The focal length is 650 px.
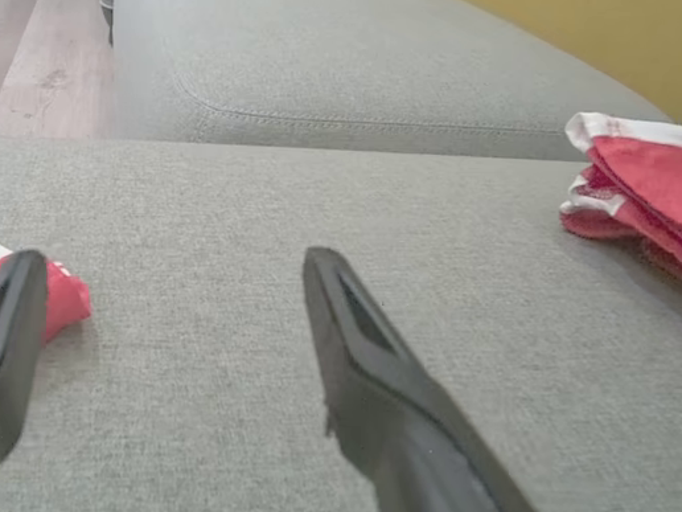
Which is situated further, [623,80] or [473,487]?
[623,80]

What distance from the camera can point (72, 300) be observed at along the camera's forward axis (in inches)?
7.72

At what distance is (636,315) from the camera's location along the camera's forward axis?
0.995ft

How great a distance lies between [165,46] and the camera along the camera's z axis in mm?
666

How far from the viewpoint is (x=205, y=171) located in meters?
0.344

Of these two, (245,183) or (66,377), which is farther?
(245,183)

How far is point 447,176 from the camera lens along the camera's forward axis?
0.408m

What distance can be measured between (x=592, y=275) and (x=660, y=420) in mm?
87

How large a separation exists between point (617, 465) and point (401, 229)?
136 millimetres

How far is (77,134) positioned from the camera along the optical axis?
46.29 inches

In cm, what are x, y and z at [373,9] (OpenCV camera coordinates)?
(4.0, -30.8, 83.0)

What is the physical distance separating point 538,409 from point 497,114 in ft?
1.532

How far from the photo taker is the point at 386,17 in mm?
803

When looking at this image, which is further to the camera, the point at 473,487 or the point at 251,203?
the point at 251,203

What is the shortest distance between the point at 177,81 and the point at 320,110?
0.454 feet

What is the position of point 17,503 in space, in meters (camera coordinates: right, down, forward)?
(-0.083, 0.065, 0.157)

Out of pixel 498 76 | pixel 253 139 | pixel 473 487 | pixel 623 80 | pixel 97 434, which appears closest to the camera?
pixel 473 487

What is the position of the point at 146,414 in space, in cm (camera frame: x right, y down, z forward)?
(-5.8, 4.9, 19.2)

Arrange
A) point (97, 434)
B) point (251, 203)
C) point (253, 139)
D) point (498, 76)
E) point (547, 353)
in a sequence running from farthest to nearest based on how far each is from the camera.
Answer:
1. point (498, 76)
2. point (253, 139)
3. point (251, 203)
4. point (547, 353)
5. point (97, 434)

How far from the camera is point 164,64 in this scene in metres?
0.633

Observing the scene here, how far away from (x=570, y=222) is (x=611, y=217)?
0.020 meters

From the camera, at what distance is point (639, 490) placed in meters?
0.221

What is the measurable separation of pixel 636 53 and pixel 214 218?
74.9cm
